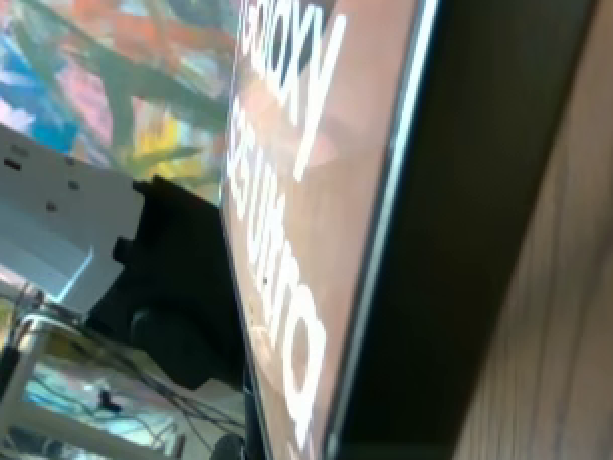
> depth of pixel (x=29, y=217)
approx. 29.4 centimetres
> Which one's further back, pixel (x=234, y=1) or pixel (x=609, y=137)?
pixel (x=234, y=1)
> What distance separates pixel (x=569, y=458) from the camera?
approx. 26.9 centimetres
